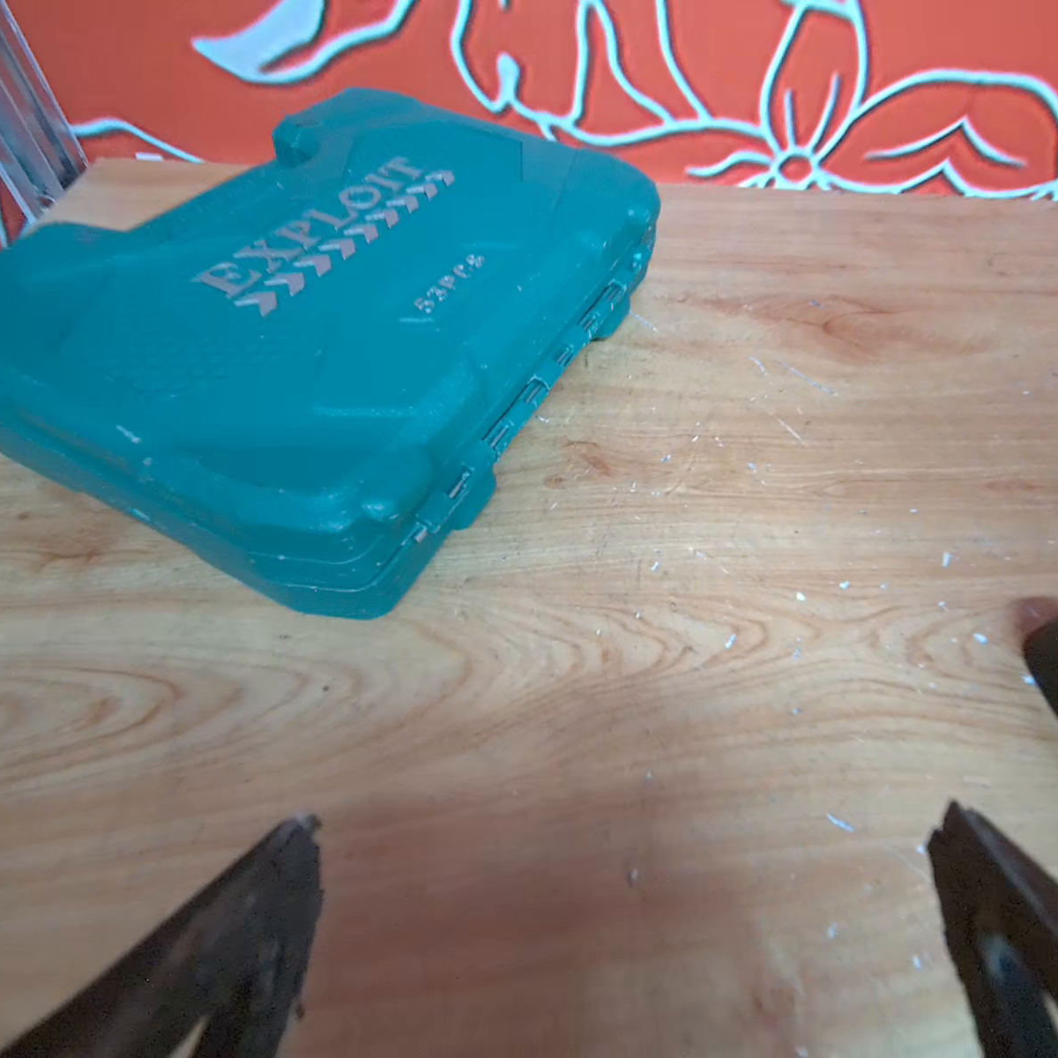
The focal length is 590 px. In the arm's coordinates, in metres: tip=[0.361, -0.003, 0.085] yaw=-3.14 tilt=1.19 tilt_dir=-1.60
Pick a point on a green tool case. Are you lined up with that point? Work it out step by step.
Green tool case: at (275, 368)
Where the gripper would land if it went straight down: (587, 926)
Gap right in the image: about -0.101 m
Gap up in the image: about 0.127 m
Image right, in the arm's axes = (cos(yaw), sin(yaw)) = (cos(-3.14), sin(-3.14)) = (-1.000, -0.002)
Image up, in the arm's axes = (-sin(yaw), cos(yaw)) = (0.002, -1.000)
Move = gap right * image right + gap up * image up = -0.101 * (-1.000, -0.002) + 0.127 * (0.002, -1.000) = (0.101, -0.127) m
Goal = tip + move = (0.361, -0.003) + (0.101, -0.127) = (0.462, -0.130) m
Length of the move = sqrt(0.101^2 + (-0.127)^2) = 0.162 m
Lined up (within 0.02 m)? 0.162 >= 0.02, so no
